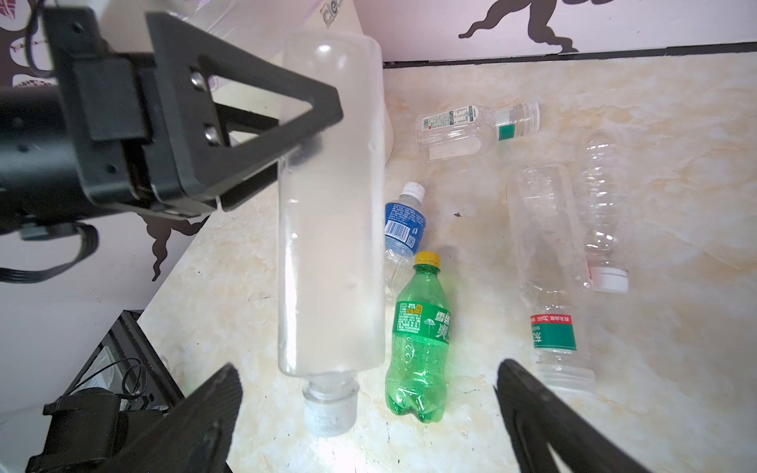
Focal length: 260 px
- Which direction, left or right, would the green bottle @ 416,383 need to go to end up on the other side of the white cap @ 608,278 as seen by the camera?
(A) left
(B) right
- (B)
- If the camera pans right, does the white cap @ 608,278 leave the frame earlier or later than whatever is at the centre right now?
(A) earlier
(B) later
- (B)
